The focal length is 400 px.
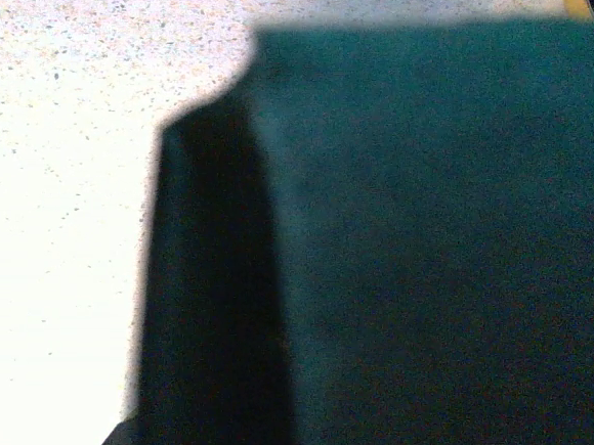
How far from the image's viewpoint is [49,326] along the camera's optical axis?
1.012ft

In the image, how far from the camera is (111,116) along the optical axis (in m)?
0.317

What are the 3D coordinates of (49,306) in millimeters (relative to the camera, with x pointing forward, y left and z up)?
(309, 196, -67)

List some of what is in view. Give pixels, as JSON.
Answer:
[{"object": "paper box", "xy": [433, 237]}]

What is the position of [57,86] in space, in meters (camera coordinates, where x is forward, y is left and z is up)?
(0.318, 0.194, 0.111)

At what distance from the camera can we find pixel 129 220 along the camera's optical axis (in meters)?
0.314

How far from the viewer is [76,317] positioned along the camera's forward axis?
309 millimetres

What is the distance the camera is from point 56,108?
31.7cm

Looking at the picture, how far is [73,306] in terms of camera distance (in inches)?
12.19

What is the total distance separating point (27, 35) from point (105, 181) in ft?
0.453

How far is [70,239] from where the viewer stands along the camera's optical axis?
31.2cm

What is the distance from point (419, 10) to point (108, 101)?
0.263 meters

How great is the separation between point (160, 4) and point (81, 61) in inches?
3.13

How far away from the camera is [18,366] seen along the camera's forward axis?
1.006 feet

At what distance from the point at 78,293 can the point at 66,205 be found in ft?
0.233
